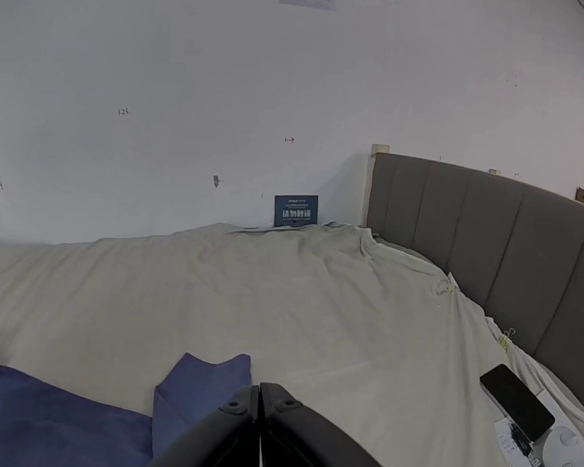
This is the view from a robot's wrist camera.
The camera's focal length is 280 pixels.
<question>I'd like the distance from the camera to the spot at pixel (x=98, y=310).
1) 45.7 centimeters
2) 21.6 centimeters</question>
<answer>1)</answer>
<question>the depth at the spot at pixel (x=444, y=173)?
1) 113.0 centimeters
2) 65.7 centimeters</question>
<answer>2)</answer>
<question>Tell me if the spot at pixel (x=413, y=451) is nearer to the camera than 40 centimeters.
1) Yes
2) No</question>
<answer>1)</answer>
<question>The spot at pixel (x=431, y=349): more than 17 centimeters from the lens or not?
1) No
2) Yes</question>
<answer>2)</answer>
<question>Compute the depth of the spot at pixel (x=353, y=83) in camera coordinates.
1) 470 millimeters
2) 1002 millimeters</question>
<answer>2)</answer>
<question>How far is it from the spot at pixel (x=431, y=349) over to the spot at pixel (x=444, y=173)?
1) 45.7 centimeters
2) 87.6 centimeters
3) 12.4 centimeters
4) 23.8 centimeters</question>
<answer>1)</answer>
